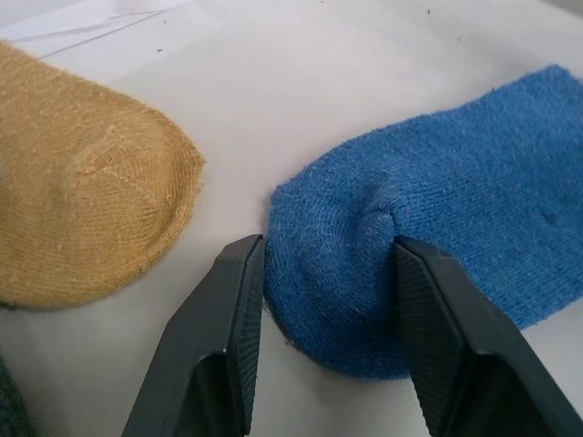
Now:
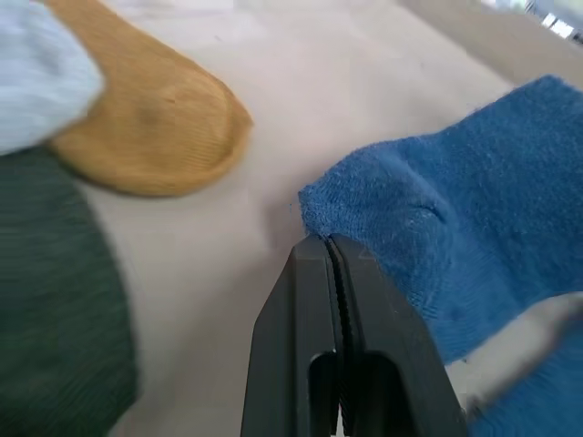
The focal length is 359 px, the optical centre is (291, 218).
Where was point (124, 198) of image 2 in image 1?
[49, 313]
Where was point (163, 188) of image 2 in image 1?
[90, 293]
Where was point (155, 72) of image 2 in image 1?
[73, 126]
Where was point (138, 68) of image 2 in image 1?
[53, 126]
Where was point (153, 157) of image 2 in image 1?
[72, 254]
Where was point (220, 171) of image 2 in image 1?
[163, 248]
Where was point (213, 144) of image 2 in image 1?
[148, 214]
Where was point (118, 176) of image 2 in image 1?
[30, 293]
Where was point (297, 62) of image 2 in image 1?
[263, 51]
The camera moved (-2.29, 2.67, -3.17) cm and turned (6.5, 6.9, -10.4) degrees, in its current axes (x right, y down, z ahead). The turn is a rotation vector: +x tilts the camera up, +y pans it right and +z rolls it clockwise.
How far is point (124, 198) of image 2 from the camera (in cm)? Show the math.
Same point in image 1: (49, 313)
Lens distortion: small
With the camera's turn undone = (49, 313) rotated by (-6.5, -6.9, 10.4) degrees = (-49, 314)
Parallax in x = -49 - 124 = -173 px
Pixels from centre = -49 - 291 = -340 px
Depth = (focal length * move right - pixels from centre * move ahead) / parallax = (359 * (-2.29) - (-340) * (-3.17)) / (-173) = (-822.11 - 1077.8) / (-173) = -1899.91 / (-173) = 11.0 cm
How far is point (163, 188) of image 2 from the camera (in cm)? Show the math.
Same point in image 1: (90, 293)
Lens distortion: small
With the camera's turn undone = (90, 293) rotated by (-6.5, -6.9, 10.4) degrees = (7, 298)
Parallax in x = 7 - 163 = -156 px
Pixels from centre = 7 - 291 = -284 px
Depth = (focal length * move right - pixels from centre * move ahead) / parallax = (359 * (-2.29) - (-284) * (-3.17)) / (-156) = (-822.11 - 900.28) / (-156) = -1722.39 / (-156) = 11.0 cm
